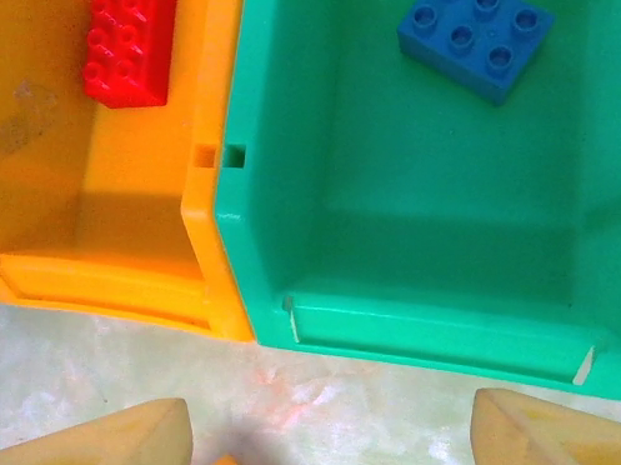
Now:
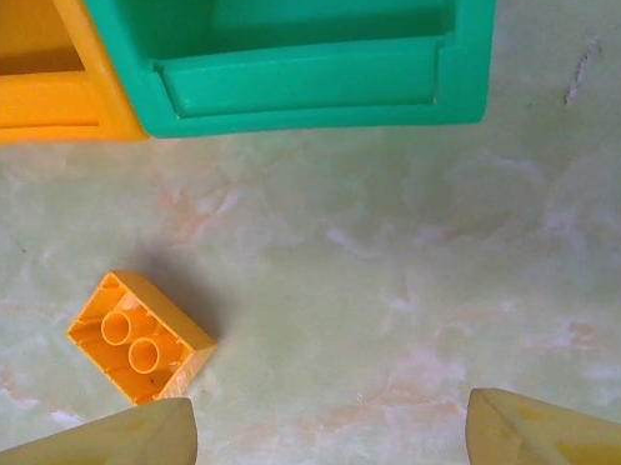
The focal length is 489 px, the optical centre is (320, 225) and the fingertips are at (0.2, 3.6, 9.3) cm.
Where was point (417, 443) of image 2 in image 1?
out of view
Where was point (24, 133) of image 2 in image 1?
[128, 314]
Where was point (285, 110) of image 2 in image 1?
[413, 357]
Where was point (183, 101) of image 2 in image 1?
[304, 327]
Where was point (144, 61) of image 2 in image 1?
[273, 298]
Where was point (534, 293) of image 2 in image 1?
out of view
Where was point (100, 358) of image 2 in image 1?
out of view
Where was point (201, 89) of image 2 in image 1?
[327, 322]
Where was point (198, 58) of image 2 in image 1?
[328, 298]
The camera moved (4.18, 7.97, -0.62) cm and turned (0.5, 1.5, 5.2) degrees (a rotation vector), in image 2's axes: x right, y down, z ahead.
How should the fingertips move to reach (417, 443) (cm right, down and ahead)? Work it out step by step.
In image 1: out of view, so can't triangulate
Estimated depth ≈ 17.5 cm
Right of the camera = (x − centre x) × depth / focal length = (417 − 320) × 17.5 / 489 = 3.5 cm
Down from the camera = (y − centre y) × depth / focal length = (443 − 225) × 17.5 / 489 = 7.8 cm
From the fingertips = (right, down, depth) − fingertips = (3.5, 7.8, 17.5) − (0.2, 3.6, 9.3) = (3.3, 4.2, 8.2) cm
Between the fingers? no
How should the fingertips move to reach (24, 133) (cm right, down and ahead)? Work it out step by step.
In image 1: (128, 314)
Lens distortion: small
Corrected for the turn = (128, 314) rotated by (-0.5, -1.5, -5.2) degrees = (122, 337)
Parallax in y = 337 − 133 = 204 px
Pixels from centre = 337 − 225 = 112 px
Depth = (focal length × move down − pixels from centre × move ahead) / parallax = (489 × 7.97 − 112 × (-0.62)) / 204 = (3897.33 − (-69.44)) / 204 = 3966.77 / 204 = 19.4 cm
Right of the camera ≈ -11.9 cm
Down from the camera ≈ -3.8 cm
From the fingertips = (right, down, depth) − fingertips = (-11.9, -3.8, 19.4) − (0.2, 3.6, 9.3) = (-12.1, -7.4, 10.1) cm
Between the fingers? no
